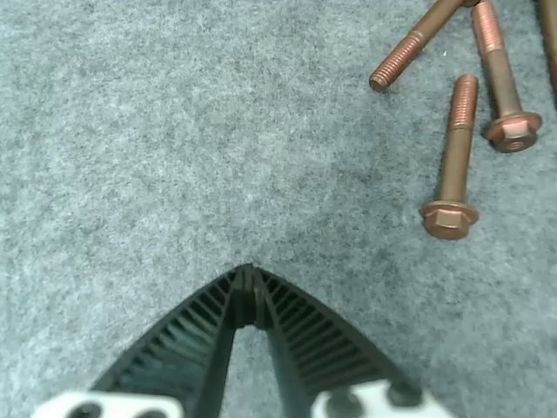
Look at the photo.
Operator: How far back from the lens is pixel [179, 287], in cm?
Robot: That's 15.8 cm.
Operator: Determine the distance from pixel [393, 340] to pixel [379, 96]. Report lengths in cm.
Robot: Close to 10.6 cm.
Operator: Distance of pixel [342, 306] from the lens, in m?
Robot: About 0.154 m from the camera.
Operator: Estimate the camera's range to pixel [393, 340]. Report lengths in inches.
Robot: 5.9 in or so.
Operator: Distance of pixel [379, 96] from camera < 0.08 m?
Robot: Nope
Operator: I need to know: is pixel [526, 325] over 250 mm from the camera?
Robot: Nope
